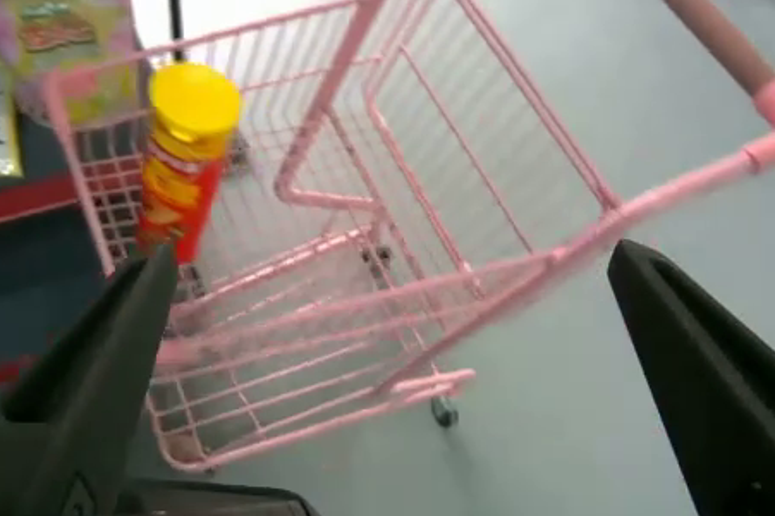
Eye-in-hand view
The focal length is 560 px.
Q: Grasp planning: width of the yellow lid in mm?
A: 65
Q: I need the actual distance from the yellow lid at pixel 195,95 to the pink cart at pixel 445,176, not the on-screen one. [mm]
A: 1251
